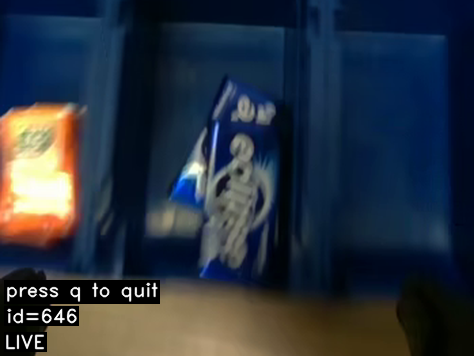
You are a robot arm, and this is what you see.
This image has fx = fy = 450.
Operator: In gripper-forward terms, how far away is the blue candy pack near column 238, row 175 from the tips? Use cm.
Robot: roughly 12.9 cm
